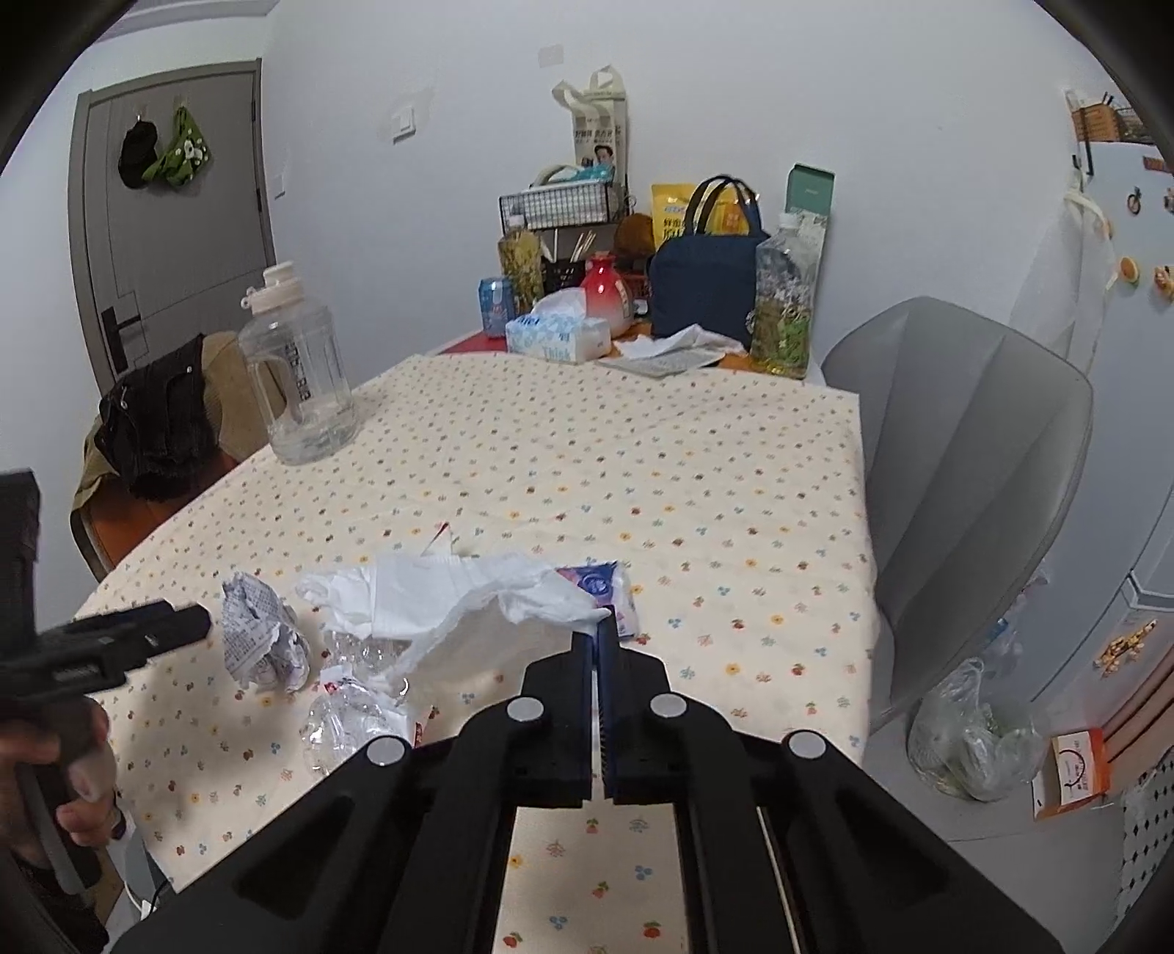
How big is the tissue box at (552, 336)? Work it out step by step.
Real size ≈ 15.9 cm
Edges: (505, 332), (611, 343)
Apparent size = sqrt((611 - 505)^2 + (343 - 332)^2) = 107 px
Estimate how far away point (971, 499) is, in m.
0.426
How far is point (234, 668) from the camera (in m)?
0.178
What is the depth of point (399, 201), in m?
1.023
